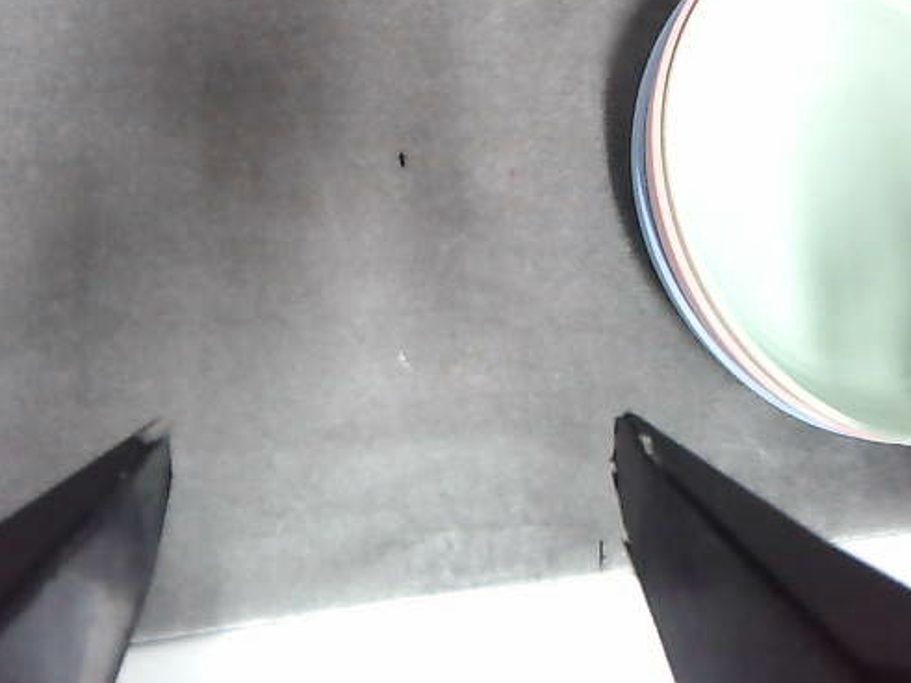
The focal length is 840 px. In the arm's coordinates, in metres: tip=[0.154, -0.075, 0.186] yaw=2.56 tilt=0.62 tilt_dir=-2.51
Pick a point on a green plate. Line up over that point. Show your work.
Green plate: pixel (835, 167)
Spot straight below the gripper: (280, 437)
Gap right in the image ≈ 0.220 m
Gap up in the image ≈ 0.104 m
Image right, in the arm's axes = (cos(yaw), sin(yaw)) = (cos(2.56), sin(2.56)) = (-0.836, 0.549)
Image up, in the arm's axes = (-sin(yaw), cos(yaw)) = (-0.549, -0.836)
Move = gap right · image right + gap up · image up = 0.220 · (-0.836, 0.549) + 0.104 · (-0.549, -0.836) = (-0.241, 0.034) m
Target = tip + move = (0.154, -0.075) + (-0.241, 0.034) = (-0.087, -0.041) m
Length of the move = √((-0.241)² + 0.034²) = 0.243 m
Already lined up (within 0.02 m)? 0.243 ≥ 0.02, so no
